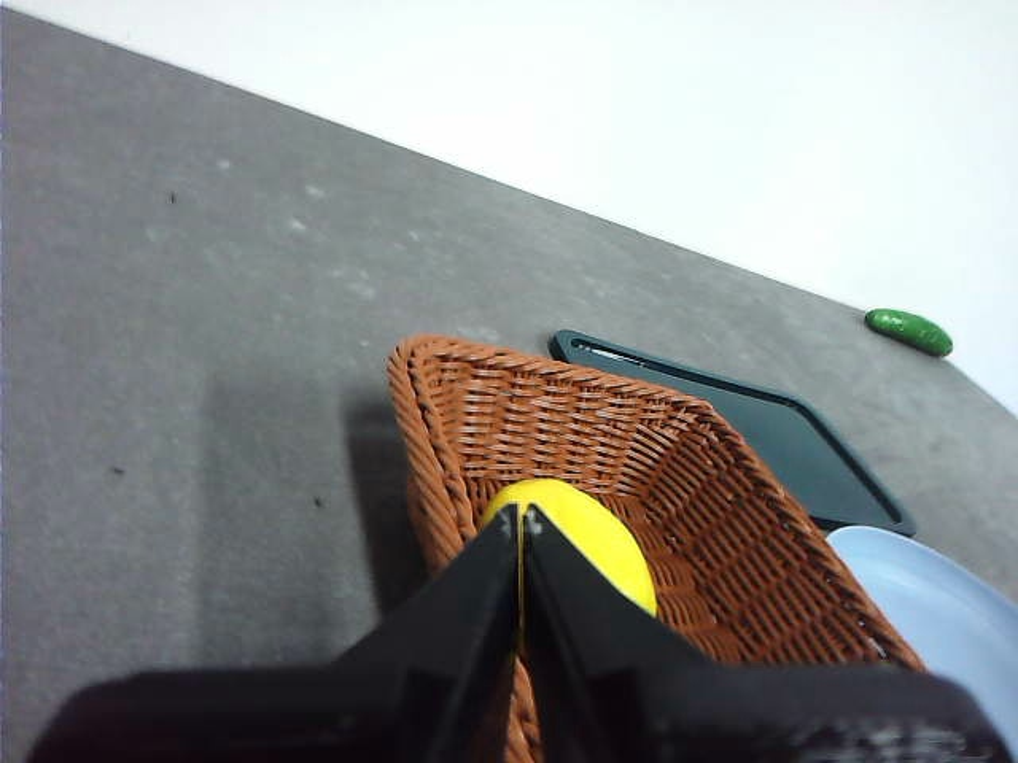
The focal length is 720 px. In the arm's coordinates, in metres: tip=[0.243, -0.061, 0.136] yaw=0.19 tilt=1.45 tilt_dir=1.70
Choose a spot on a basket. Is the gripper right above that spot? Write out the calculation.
Basket: at (668, 479)
Where the gripper would land: below the picture
Error right in the picture ~ 0.132 m
Error up in the picture ~ 0.209 m
Picture right, in the arm's axes = (cos(yaw), sin(yaw)) = (cos(0.19), sin(0.19)) = (0.982, 0.189)
Picture up, in the arm's axes = (-sin(yaw), cos(yaw)) = (-0.189, 0.982)
Move = error right * picture right + error up * picture up = 0.132 * (0.982, 0.189) + 0.209 * (-0.189, 0.982) = (0.090, 0.230) m
Goal = tip + move = (0.243, -0.061) + (0.090, 0.230) = (0.333, 0.169) m
Length of the move = sqrt(0.090**2 + 0.230**2) = 0.247 m
Lined up (within 0.02 m)? 0.247 >= 0.02, so no
